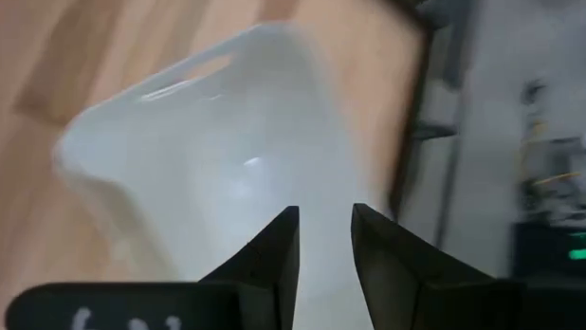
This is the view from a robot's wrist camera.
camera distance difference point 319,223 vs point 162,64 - 7.4 cm
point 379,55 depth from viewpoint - 38.8 cm
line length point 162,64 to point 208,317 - 25.9 cm
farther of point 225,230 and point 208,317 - Point 225,230
